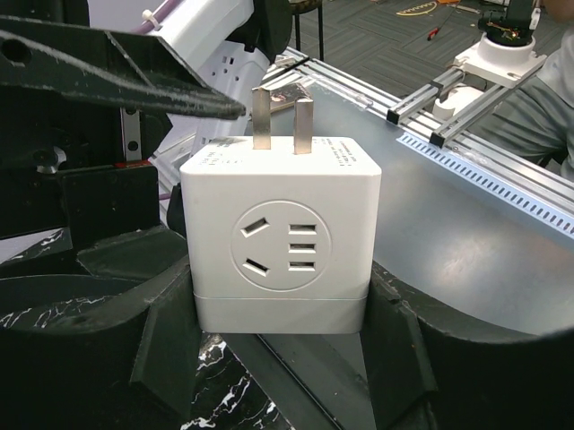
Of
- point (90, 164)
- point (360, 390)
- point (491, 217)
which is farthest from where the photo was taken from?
point (491, 217)

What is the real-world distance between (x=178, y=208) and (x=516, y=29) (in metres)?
0.81

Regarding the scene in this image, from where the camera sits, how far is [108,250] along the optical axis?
182 mm

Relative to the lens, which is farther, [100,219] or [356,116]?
[356,116]

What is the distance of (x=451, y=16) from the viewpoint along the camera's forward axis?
2910 millimetres

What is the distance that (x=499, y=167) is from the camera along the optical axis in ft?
2.18

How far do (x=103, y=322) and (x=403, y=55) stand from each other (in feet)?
9.46

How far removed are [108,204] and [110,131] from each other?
0.04m

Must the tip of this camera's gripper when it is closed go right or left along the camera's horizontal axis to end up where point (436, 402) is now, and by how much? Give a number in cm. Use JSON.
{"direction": "right", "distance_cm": 3.2}

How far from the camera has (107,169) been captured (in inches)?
7.33

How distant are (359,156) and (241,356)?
1.401 feet

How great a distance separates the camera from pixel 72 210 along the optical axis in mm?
178

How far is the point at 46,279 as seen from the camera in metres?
0.16

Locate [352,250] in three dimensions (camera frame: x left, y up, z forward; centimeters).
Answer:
(-2.0, -1.0, 10.8)

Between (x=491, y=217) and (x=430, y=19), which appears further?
(x=430, y=19)

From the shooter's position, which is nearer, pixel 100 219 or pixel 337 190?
pixel 337 190

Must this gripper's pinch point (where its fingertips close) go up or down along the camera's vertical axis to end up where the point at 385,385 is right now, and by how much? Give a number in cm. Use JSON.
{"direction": "down", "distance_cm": 3.1}

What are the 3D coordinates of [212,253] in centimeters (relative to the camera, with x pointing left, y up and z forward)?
(2.4, -1.1, 10.9)

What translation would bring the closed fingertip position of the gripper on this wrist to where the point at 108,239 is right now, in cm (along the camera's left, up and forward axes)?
(9.9, 0.7, 4.5)

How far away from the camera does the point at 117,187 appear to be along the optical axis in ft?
0.62

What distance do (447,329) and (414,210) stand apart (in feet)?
1.88

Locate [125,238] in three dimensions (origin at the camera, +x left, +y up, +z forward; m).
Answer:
(0.092, -0.012, 0.196)

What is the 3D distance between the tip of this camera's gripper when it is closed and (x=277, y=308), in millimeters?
35

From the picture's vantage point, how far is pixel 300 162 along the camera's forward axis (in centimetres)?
10.7

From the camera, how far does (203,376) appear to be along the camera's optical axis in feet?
1.51

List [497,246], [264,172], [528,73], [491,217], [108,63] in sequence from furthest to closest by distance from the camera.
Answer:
[528,73]
[491,217]
[497,246]
[108,63]
[264,172]

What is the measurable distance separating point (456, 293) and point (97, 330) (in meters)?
0.54
